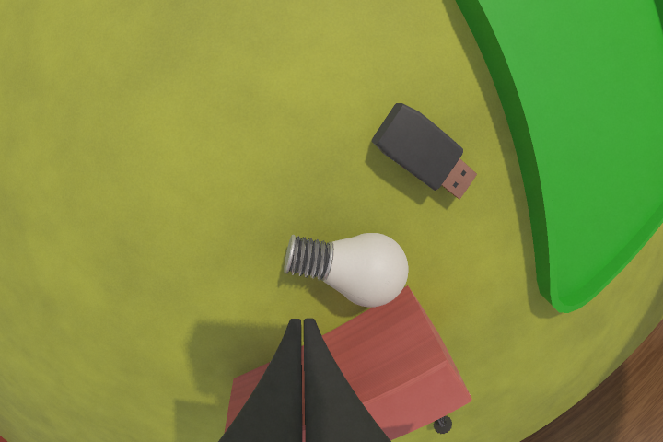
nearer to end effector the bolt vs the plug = The plug
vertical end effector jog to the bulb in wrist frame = Up: 3.1 cm
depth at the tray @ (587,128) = 9.1 cm
